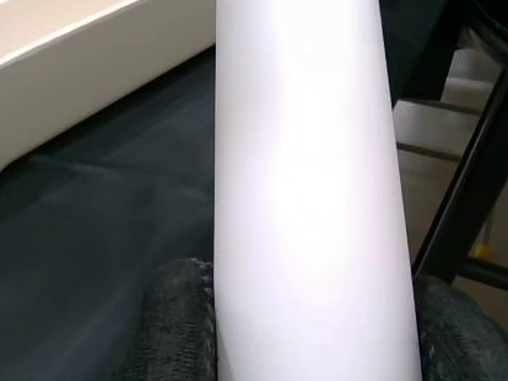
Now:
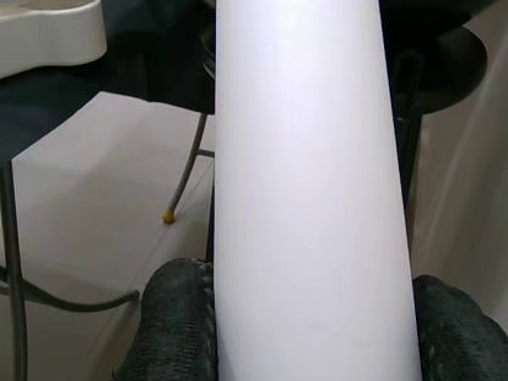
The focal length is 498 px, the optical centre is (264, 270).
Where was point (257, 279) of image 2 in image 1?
moved
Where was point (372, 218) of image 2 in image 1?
moved
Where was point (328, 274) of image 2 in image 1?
moved
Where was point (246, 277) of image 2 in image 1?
moved
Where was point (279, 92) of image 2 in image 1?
moved
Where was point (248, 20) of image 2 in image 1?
moved
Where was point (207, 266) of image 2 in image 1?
on the gripper
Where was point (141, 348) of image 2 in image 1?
on the gripper
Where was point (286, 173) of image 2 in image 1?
moved
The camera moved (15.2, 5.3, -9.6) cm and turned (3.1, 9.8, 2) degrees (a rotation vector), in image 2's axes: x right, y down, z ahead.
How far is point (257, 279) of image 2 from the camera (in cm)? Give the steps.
Match in image 1: it moved, so can't triangulate
Depth by eye ≈ 7.8 cm
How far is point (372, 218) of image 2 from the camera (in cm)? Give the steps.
Match in image 1: it moved, so can't triangulate
Depth by eye ≈ 8.1 cm
